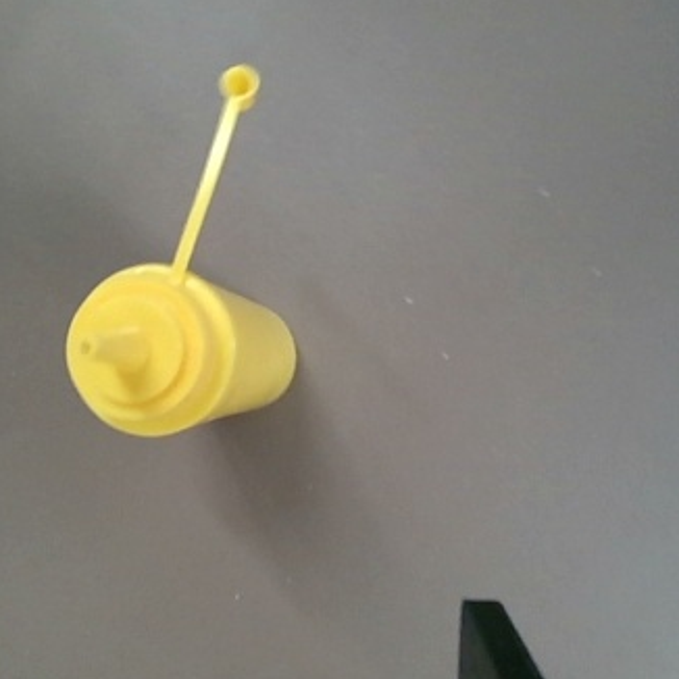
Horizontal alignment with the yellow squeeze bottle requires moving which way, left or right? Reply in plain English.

left

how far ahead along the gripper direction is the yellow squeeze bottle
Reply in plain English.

The yellow squeeze bottle: 5.2 cm.

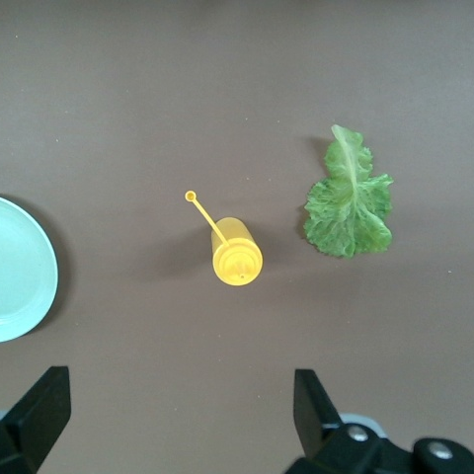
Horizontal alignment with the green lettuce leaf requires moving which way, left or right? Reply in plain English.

right

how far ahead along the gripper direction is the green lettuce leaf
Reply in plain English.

The green lettuce leaf: 32.1 cm.

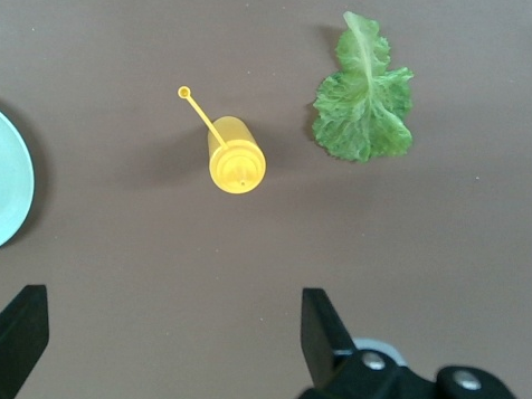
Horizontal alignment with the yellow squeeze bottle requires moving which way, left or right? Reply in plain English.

right

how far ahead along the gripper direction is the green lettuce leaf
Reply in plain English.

The green lettuce leaf: 32.1 cm.

